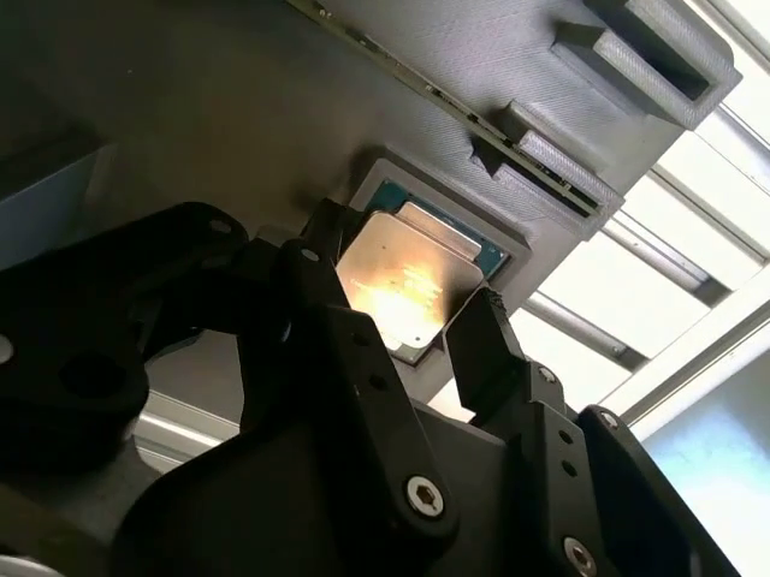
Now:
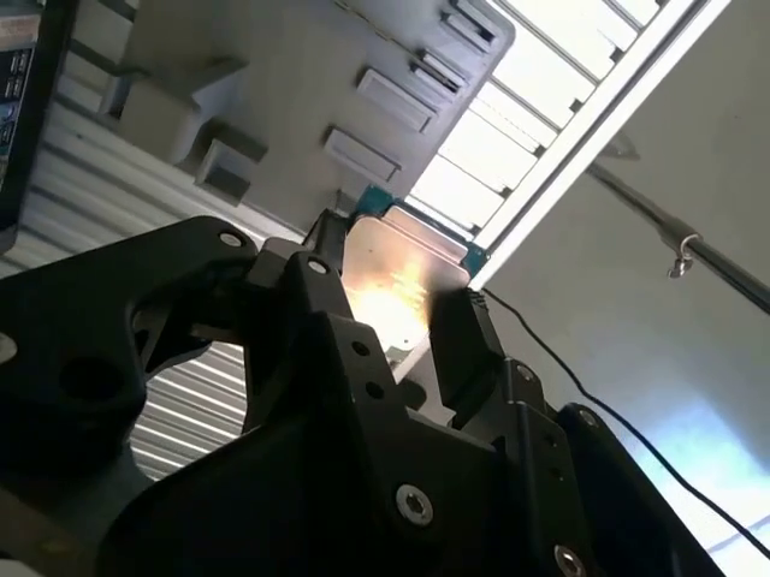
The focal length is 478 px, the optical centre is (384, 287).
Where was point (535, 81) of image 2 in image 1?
[741, 169]
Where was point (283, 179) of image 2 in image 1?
[206, 356]
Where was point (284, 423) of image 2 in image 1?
on the gripper
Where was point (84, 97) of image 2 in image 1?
out of view
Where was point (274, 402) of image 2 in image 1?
on the gripper
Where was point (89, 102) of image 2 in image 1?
out of view
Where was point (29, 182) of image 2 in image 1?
out of view
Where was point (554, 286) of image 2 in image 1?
hidden
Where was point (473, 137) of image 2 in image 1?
[590, 275]
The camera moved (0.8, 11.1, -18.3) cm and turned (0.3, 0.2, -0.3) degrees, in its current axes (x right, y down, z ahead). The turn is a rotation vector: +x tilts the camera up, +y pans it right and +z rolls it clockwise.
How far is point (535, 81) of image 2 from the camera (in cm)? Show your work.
In image 1: (741, 169)
Lens distortion: small
Without the rotation = (741, 169) rotated by (-0.3, -0.2, 0.3) degrees = (739, 174)
Shift in x = 739 - 535 = 204 px
Pixels from centre = 739 - 384 = 355 px
Depth = (focal length * move right - pixels from centre * move ahead) / shift = (478 * 0.8 - 355 * (-18.3)) / 204 = (382.4 - (-6496.5)) / 204 = 6878.9 / 204 = 33.7 cm
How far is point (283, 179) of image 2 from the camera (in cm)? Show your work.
In image 1: (206, 356)
Lens distortion: small
Without the rotation = (206, 356) rotated by (-0.3, -0.2, 0.3) degrees = (204, 358)
Shift in y = 358 - 179 = 179 px
Pixels from centre = 358 - 287 = 71 px
Depth = (focal length * move down - pixels from centre * move ahead) / shift = (478 * 11.1 - 71 * (-18.3)) / 179 = (5305.8 - (-1299.3)) / 179 = 6605.1 / 179 = 36.9 cm
